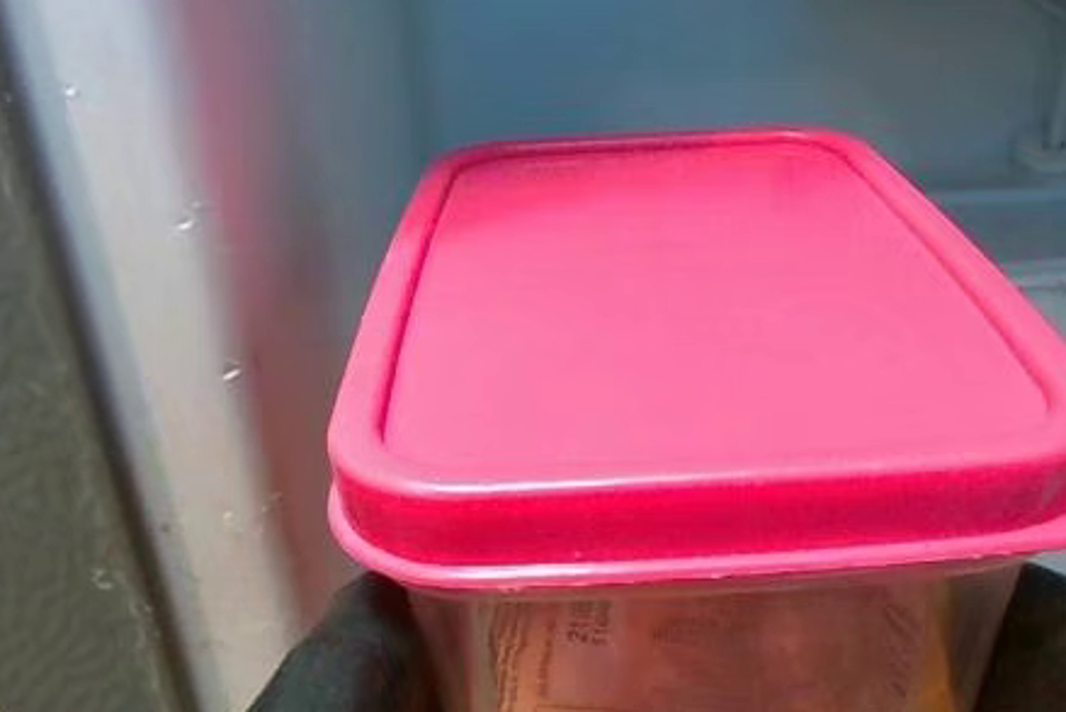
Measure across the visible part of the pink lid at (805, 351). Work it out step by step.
Actual size ≈ 6.2 cm
Edges: (348, 373), (1057, 339)
Size in pixels = sqrt((1057 - 348)^2 + (373 - 339)^2) = 710 px
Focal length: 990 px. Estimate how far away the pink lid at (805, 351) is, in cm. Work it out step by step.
Depth = focal length * actual size / size in pixels = 990 * 6.2 / 710 = 8.6 cm
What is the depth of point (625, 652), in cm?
8.7
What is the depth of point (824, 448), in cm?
7.2
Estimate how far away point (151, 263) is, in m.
0.10
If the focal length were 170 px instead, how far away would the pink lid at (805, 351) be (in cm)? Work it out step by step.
Depth = focal length * actual size / size in pixels = 170 * 6.2 / 710 = 1.5 cm
